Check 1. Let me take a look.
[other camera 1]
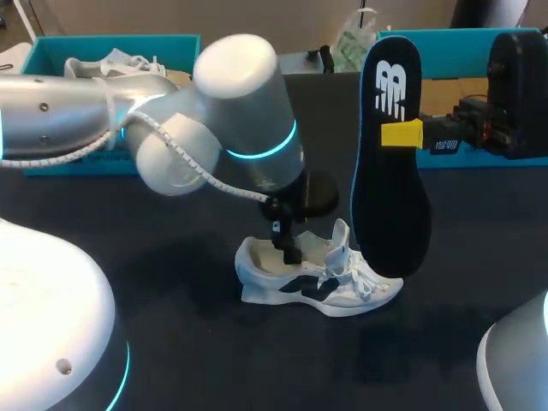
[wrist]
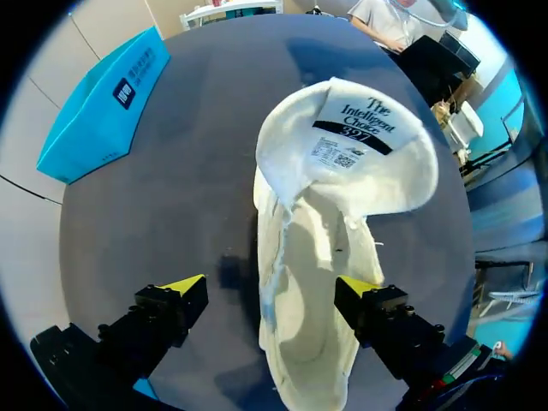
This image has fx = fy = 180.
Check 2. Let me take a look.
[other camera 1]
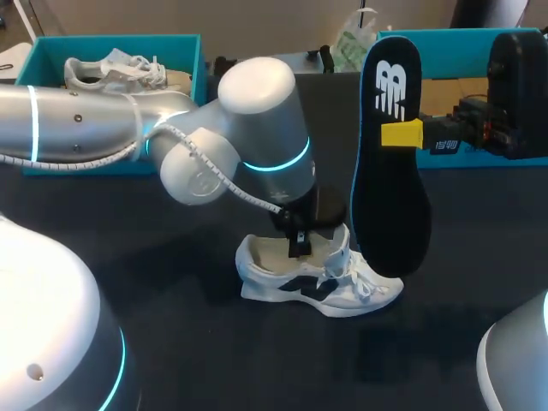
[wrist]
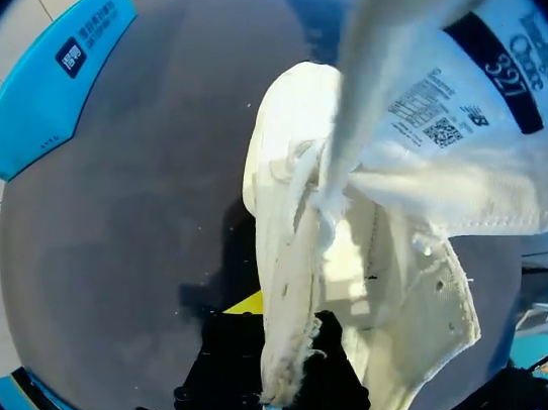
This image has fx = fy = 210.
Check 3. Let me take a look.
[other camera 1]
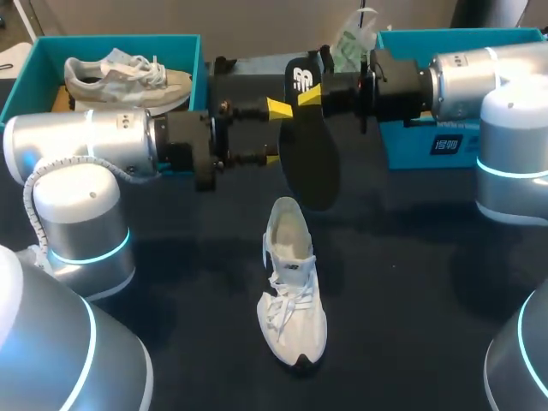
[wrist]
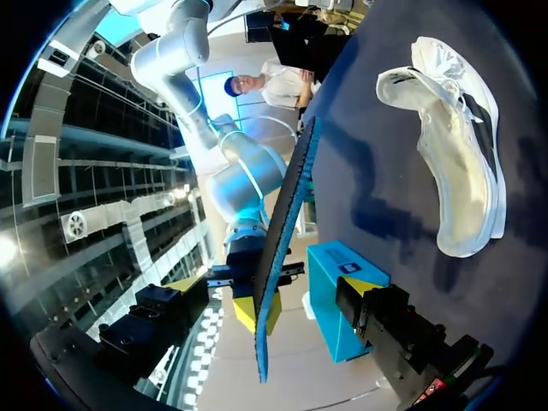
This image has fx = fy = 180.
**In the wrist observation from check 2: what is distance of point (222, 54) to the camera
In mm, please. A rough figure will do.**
The camera is 205 mm from point (222, 54).

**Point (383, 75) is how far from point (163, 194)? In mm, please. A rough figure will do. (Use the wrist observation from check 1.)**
Just about 504 mm.

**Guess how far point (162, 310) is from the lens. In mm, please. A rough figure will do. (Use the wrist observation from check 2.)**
Roughly 141 mm from the viewpoint.

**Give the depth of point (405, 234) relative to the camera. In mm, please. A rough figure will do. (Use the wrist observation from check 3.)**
Depth: 308 mm.

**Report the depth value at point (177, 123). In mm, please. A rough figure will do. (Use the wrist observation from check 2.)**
About 180 mm from the camera.

